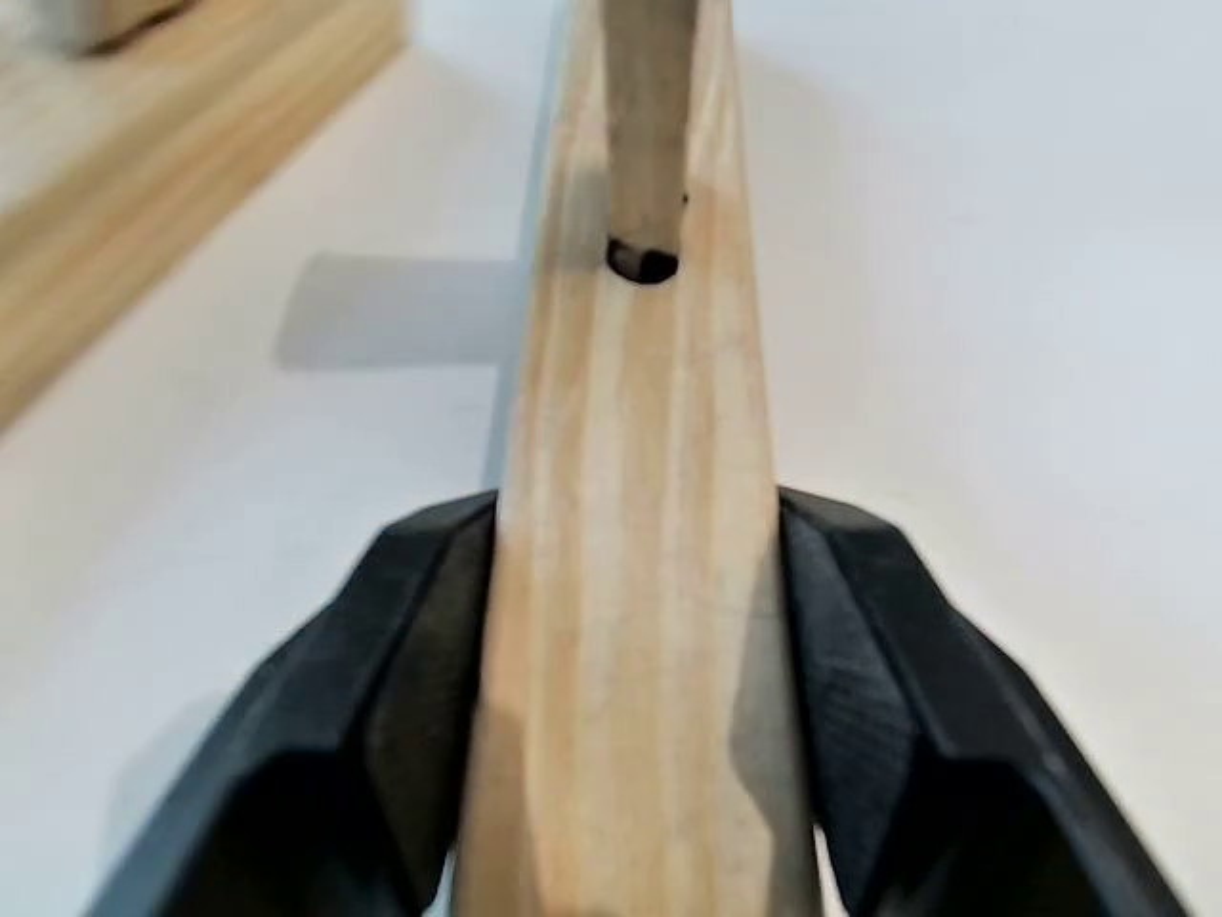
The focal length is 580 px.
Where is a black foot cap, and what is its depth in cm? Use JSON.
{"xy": [646, 268], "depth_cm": 10.7}
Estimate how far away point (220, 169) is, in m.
0.146
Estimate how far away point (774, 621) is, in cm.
7.8
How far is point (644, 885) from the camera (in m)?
0.065
